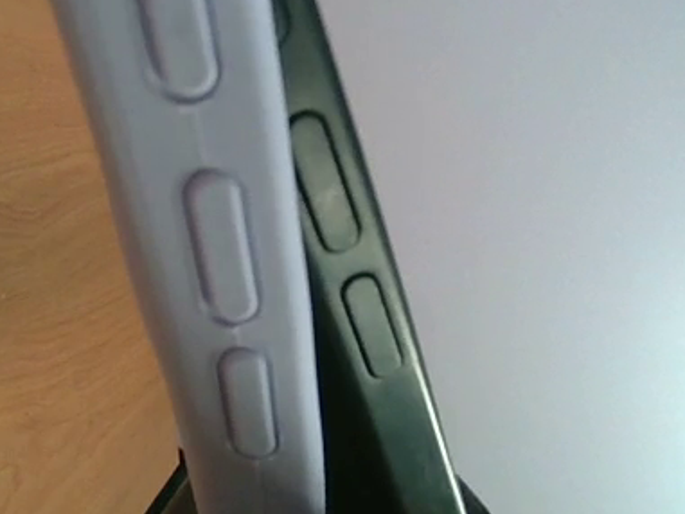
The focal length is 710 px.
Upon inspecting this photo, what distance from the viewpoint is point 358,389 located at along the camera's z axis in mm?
66

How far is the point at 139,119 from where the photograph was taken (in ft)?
0.162

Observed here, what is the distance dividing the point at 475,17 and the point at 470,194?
165 mm

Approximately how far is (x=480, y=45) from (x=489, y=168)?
0.375 feet

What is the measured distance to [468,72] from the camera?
68.2 cm

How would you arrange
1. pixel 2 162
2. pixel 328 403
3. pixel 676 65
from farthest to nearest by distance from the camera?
pixel 676 65 → pixel 2 162 → pixel 328 403

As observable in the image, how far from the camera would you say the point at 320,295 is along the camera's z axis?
6.1cm

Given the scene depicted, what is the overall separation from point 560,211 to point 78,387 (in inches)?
18.42

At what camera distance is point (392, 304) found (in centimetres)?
6.5

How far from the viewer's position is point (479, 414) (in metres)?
0.749

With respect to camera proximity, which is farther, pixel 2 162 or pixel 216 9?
pixel 2 162

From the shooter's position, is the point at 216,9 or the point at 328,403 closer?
the point at 216,9

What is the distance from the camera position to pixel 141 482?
629 mm

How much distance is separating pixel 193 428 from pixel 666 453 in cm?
77.4

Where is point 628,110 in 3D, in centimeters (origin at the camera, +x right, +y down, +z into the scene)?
(25.7, -13.3, 67.5)

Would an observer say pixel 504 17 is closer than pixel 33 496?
No

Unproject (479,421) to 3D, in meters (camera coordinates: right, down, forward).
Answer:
(0.139, 0.171, 0.751)

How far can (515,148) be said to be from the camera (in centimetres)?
69.2

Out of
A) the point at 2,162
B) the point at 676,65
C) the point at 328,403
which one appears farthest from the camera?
the point at 676,65

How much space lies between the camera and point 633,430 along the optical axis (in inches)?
28.97

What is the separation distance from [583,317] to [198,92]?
2.344 feet

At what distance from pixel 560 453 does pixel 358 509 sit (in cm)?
73.1

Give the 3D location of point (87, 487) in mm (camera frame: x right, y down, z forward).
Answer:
(-198, 179, 523)
